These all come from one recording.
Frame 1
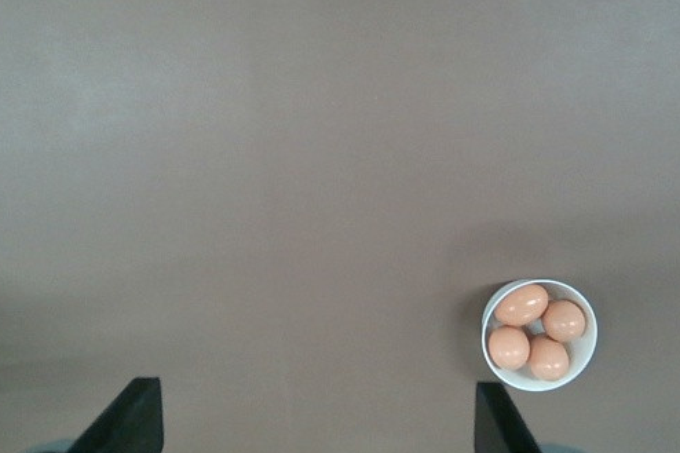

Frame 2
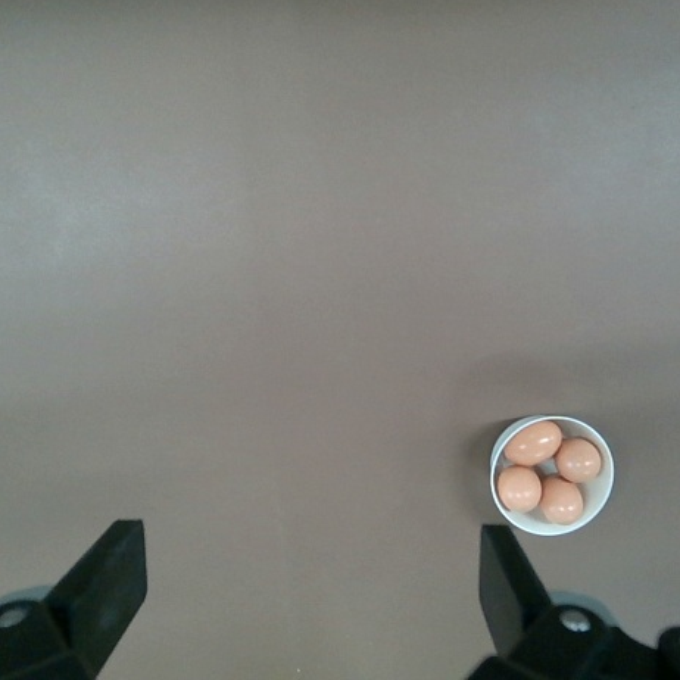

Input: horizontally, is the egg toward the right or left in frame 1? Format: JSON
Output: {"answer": "right"}
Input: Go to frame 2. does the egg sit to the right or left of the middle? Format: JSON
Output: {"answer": "right"}
